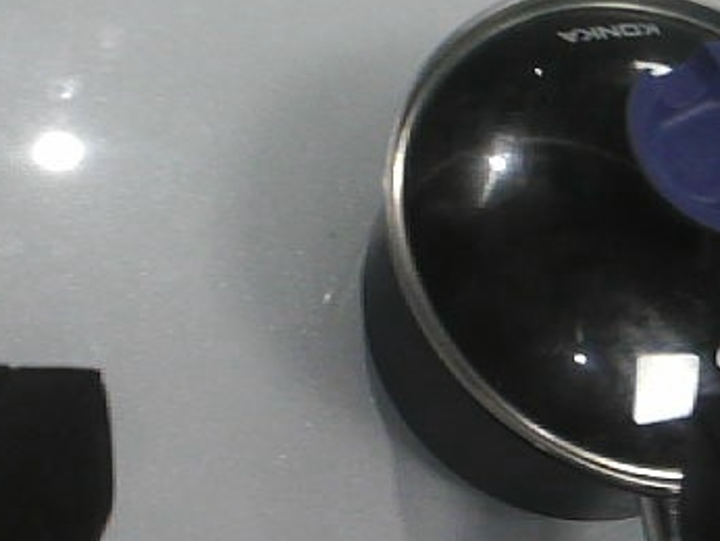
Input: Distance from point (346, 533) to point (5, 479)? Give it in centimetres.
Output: 27.3cm
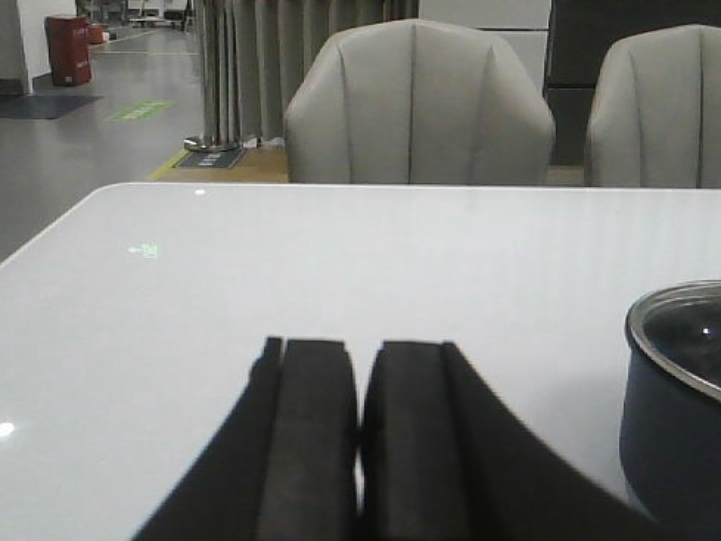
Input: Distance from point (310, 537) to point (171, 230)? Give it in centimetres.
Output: 68.6cm
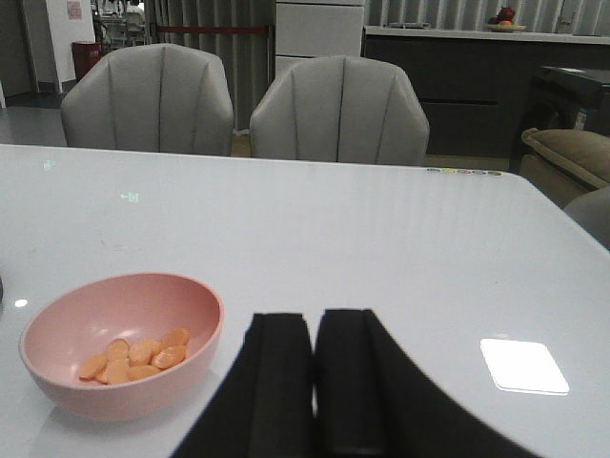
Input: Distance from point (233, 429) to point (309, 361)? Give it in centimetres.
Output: 2.9cm
